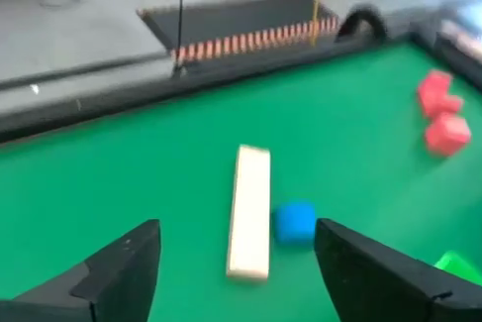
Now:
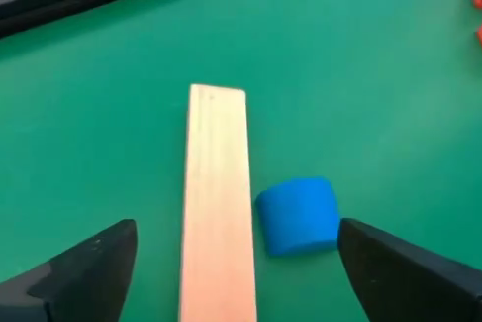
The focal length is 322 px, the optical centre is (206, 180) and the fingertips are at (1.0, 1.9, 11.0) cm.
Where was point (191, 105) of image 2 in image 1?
[239, 157]
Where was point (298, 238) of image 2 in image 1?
[295, 234]
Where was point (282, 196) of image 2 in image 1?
[288, 211]
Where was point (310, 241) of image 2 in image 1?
[302, 237]
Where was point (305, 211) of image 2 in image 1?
[300, 220]
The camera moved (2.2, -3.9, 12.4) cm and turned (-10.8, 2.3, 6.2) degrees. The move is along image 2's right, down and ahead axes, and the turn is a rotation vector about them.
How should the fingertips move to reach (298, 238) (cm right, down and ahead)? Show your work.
Same point in image 1: (295, 234)
Lens distortion: small
Without the rotation = (295, 234) rotated by (10.8, -2.3, -6.2) degrees = (282, 164)
Parallax in y = 164 - 238 = -74 px
Pixels from centre = 164 - 180 = -16 px
Depth = (focal length * move down - pixels from centre * move ahead) / parallax = (322 * (-3.9) - (-16) * 12.4) / (-74) = (-1255.8 - (-198.4)) / (-74) = -1057.4 / (-74) = 14.3 cm
Right of the camera = (x - centre x) * depth / focal length = (298 - 206) * 14.3 / 322 = 4.1 cm
Down from the camera = (y - centre y) * depth / focal length = (238 - 180) * 14.3 / 322 = 2.6 cm
Offset = (right, down, depth) - fingertips = (4.1, 2.6, 14.3) - (1.0, 1.9, 11.0) = (3.1, 0.7, 3.3) cm
Between the fingers? no
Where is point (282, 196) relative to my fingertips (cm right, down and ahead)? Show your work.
Same point in image 1: (288, 211)
Lens distortion: small
Without the rotation = (288, 211) rotated by (10.8, -2.3, -6.2) degrees = (274, 142)
Parallax in y = 142 - 196 = -54 px
Pixels from centre = 142 - 180 = -38 px
Depth = (focal length * move down - pixels from centre * move ahead) / parallax = (322 * (-3.9) - (-38) * 12.4) / (-54) = (-1255.8 - (-471.2)) / (-54) = -784.6 / (-54) = 14.5 cm
Right of the camera = (x - centre x) * depth / focal length = (282 - 206) * 14.5 / 322 = 3.4 cm
Down from the camera = (y - centre y) * depth / focal length = (196 - 180) * 14.5 / 322 = 0.7 cm
Offset = (right, down, depth) - fingertips = (3.4, 0.7, 14.5) - (1.0, 1.9, 11.0) = (2.4, -1.2, 3.5) cm
Between the fingers? no
